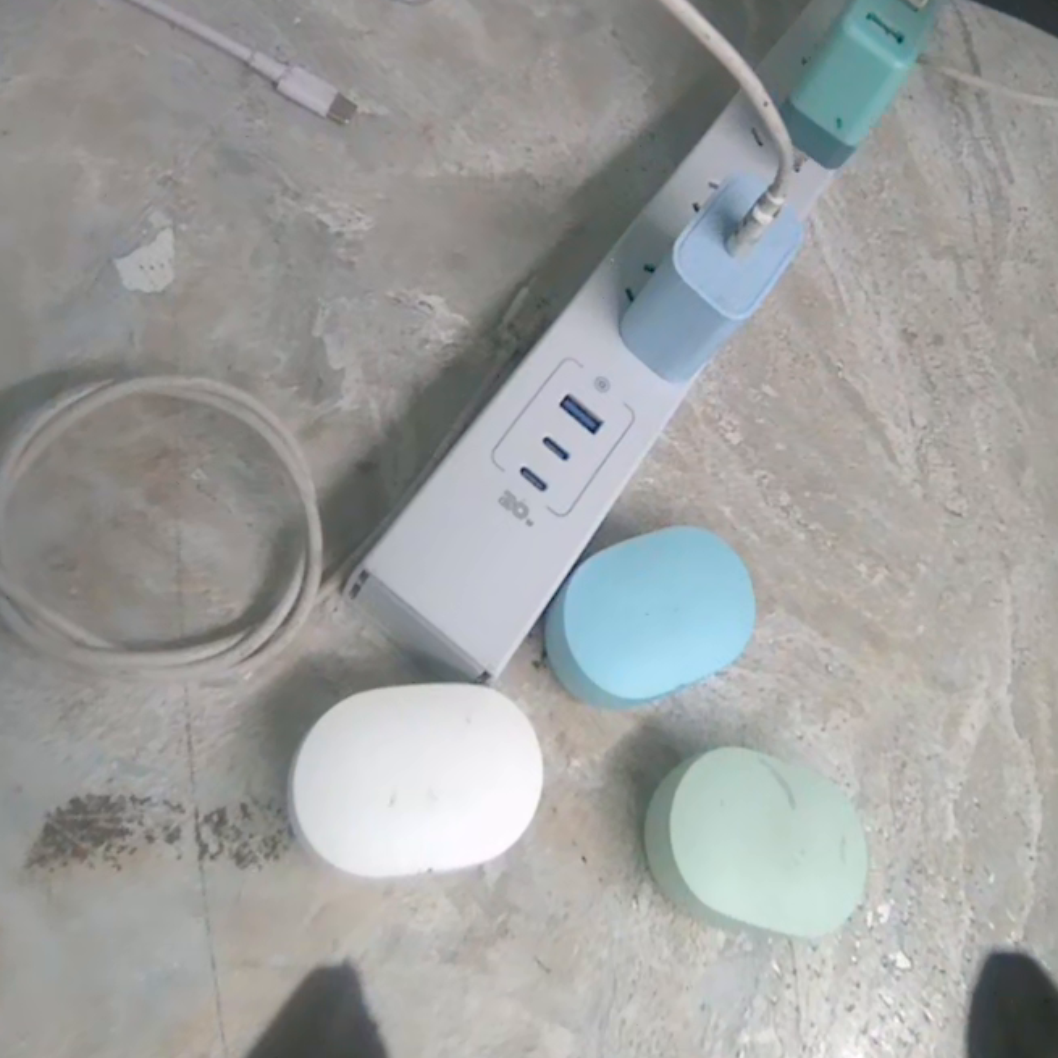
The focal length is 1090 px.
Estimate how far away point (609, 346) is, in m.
0.315
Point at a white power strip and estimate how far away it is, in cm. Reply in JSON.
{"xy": [467, 566], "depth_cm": 27.3}
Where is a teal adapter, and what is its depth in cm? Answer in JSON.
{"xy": [855, 73], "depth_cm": 32.8}
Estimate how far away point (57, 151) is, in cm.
30.5
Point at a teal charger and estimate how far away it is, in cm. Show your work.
Location: (650, 619)
Endpoints: (549, 660), (747, 572)
Apparent size = sqrt((747 - 549)**2 + (660 - 572)**2) = 217 px
Real size ~ 6.1 cm
Depth = focal length * real size / apparent size = 1090 * 6.1 / 217 = 30.6 cm
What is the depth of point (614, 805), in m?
0.299
